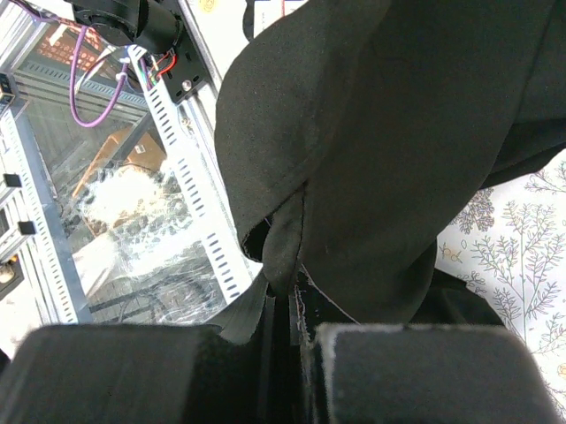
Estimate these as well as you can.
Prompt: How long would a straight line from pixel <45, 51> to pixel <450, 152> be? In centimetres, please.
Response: 75.7

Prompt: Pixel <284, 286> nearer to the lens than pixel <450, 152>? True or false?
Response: True

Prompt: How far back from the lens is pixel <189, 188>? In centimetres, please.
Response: 49.8

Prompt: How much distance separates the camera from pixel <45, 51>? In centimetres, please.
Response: 65.9

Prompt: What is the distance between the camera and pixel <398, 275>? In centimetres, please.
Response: 26.6

